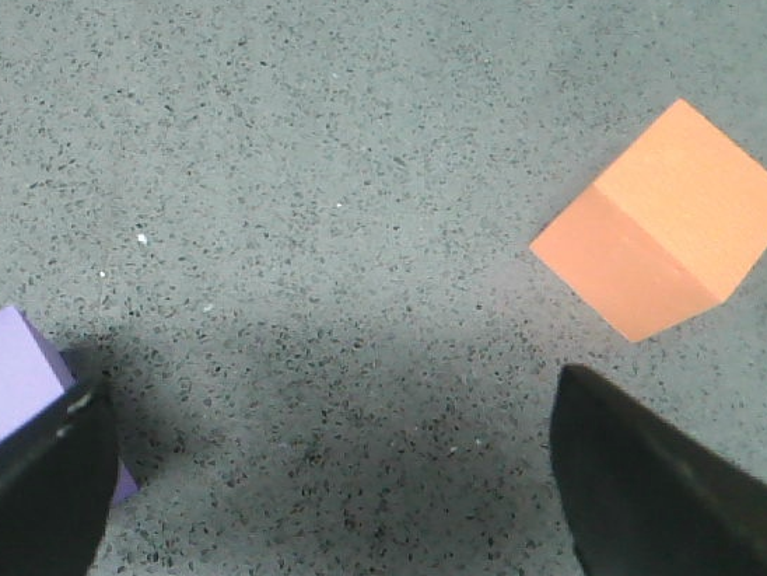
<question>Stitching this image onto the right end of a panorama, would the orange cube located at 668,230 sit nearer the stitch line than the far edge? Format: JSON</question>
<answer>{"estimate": "no"}</answer>
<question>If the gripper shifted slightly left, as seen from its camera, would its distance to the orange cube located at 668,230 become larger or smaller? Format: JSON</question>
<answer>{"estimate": "larger"}</answer>
